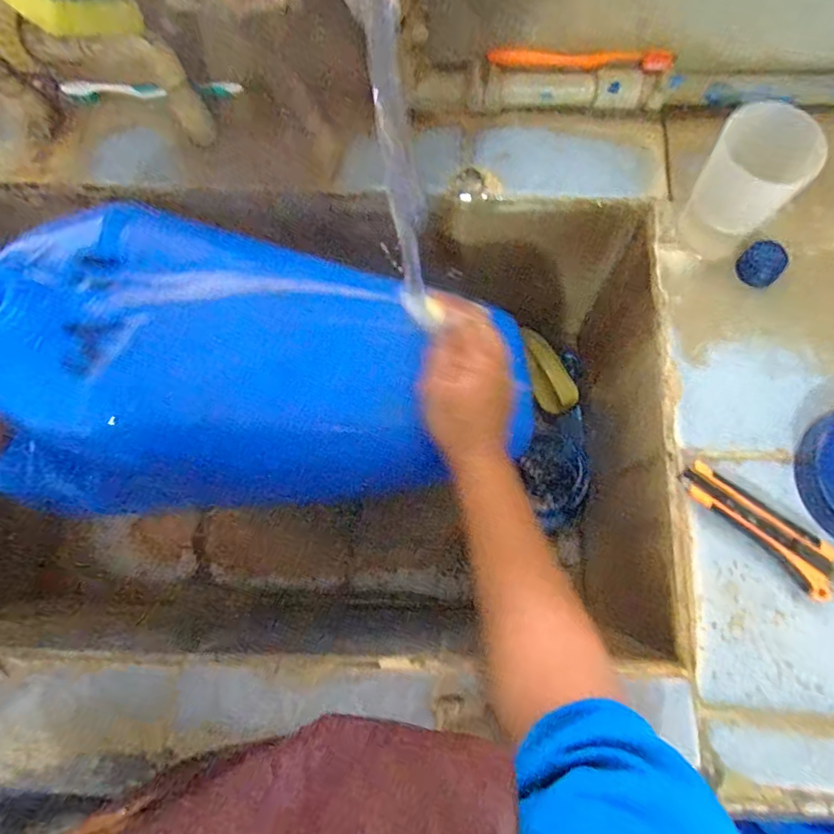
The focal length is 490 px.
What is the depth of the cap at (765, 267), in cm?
44.2
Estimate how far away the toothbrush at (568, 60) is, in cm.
46.7
